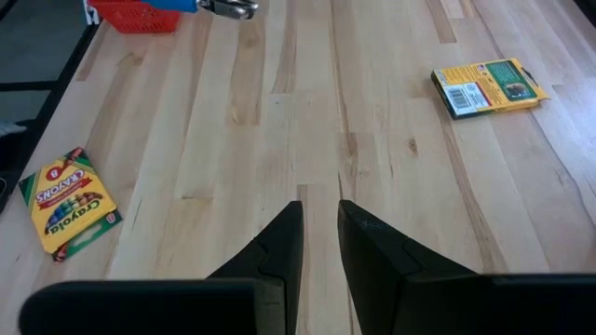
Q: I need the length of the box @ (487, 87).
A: ~11.4 centimeters.
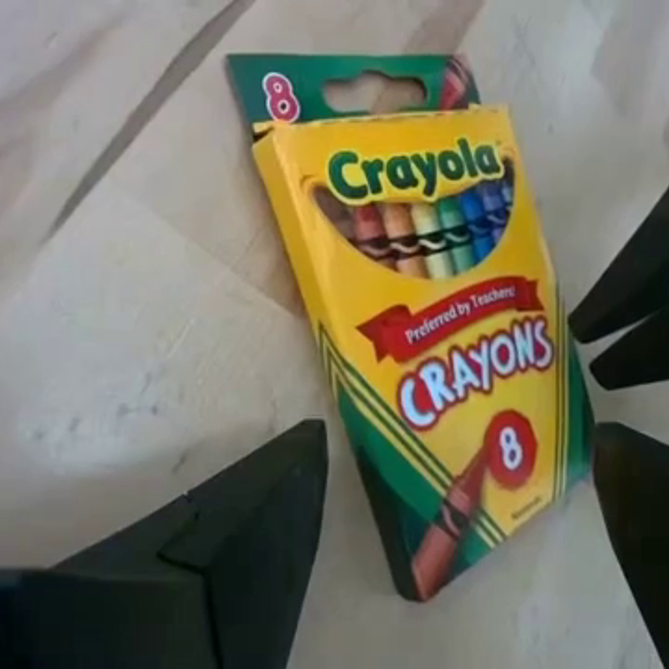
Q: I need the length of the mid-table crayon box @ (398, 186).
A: ~11.3 centimeters.
